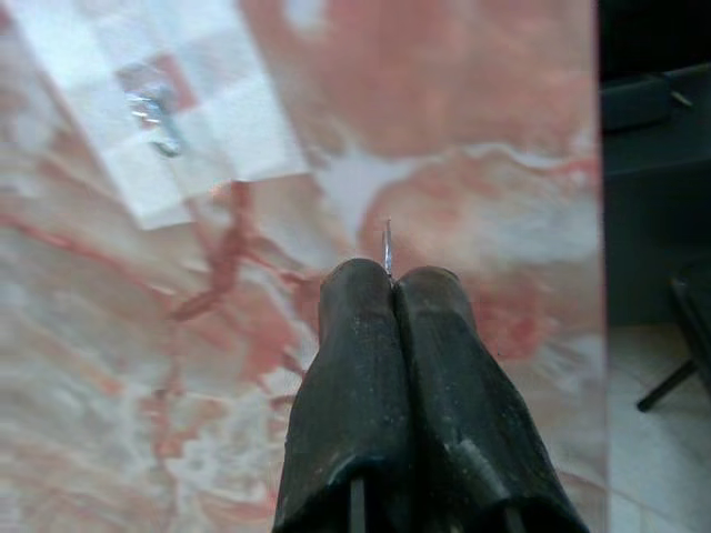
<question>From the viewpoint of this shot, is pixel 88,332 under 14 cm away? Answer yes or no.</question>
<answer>No</answer>
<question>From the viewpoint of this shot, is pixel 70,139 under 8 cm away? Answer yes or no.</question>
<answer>No</answer>
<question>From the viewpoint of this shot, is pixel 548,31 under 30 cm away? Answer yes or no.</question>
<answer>Yes</answer>
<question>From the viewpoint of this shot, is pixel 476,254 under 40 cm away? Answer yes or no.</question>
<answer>Yes</answer>
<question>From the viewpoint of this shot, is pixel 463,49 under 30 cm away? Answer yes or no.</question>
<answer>Yes</answer>
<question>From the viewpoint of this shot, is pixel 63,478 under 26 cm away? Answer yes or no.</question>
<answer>No</answer>
